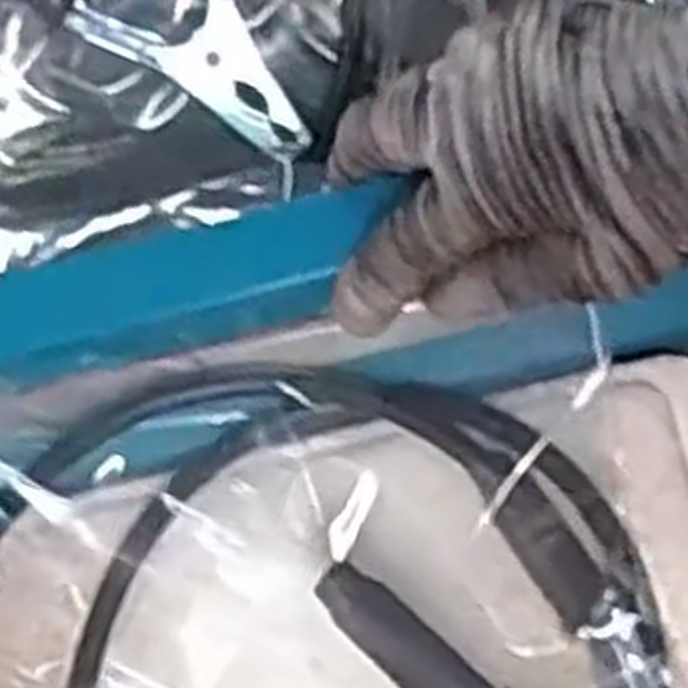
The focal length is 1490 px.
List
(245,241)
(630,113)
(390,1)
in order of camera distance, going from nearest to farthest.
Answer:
(630,113)
(245,241)
(390,1)

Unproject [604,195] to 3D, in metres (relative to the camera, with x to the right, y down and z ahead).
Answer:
(0.071, -0.040, 0.405)

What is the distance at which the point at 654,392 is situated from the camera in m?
0.482

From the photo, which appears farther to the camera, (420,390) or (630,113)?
(420,390)

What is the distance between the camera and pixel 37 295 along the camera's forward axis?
0.467 metres

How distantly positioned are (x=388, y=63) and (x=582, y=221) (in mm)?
148

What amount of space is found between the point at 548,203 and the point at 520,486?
0.315 ft

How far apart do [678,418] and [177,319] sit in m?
0.164

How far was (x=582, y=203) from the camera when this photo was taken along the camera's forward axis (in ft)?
1.331

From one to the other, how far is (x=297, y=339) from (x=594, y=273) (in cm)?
10.7

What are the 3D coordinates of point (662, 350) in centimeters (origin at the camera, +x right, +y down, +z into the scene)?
(10.6, 0.2, 49.4)

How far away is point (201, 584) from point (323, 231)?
0.116 meters

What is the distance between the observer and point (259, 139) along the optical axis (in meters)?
0.536

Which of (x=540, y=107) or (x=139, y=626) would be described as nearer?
(x=540, y=107)

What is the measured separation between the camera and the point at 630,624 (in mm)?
446

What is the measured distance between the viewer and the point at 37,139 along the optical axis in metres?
0.550

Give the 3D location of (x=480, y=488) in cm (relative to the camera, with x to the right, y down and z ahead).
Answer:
(4.2, 4.5, 45.8)

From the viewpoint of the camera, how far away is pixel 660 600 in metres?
0.452

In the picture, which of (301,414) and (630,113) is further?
(301,414)

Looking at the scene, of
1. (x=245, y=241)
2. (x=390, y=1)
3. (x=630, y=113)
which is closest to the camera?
(x=630, y=113)

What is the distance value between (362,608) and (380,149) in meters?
0.132

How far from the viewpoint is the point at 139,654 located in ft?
1.497

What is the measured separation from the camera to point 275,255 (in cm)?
45.9
